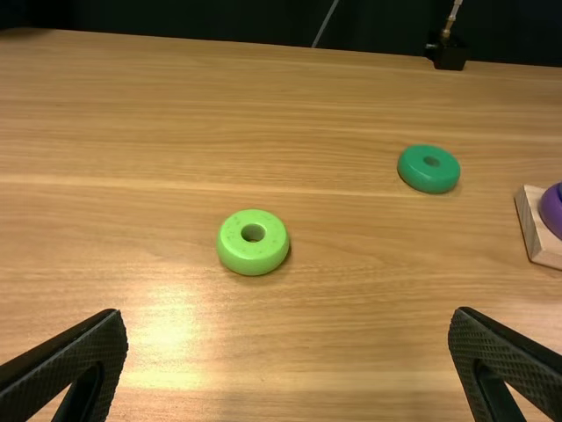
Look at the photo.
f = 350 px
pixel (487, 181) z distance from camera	34.3 centimeters.
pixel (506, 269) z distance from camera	26.4 centimeters.
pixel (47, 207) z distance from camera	27.3 centimeters.
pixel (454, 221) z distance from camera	29.8 centimeters.
